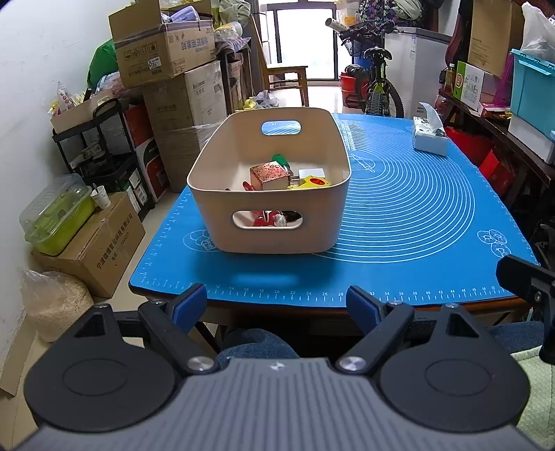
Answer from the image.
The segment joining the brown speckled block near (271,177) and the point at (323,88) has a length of 2.957 m.
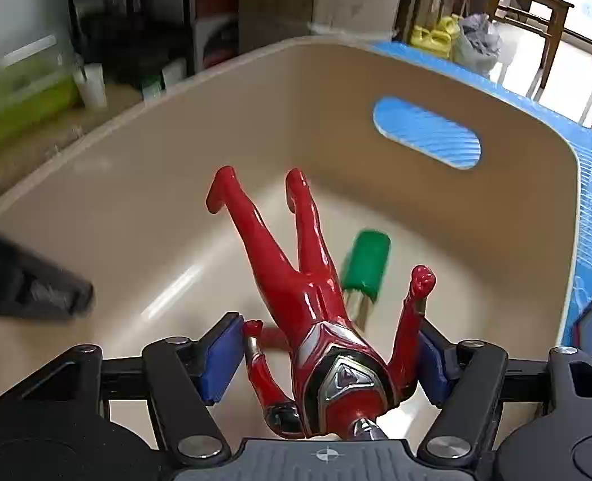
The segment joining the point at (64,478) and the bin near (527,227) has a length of 0.259 m.
